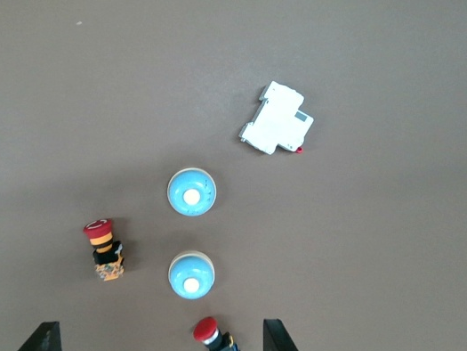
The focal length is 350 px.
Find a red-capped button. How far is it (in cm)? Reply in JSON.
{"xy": [206, 326], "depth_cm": 47.9}
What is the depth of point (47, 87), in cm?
43.8
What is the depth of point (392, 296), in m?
0.483
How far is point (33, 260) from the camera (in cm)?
48.6
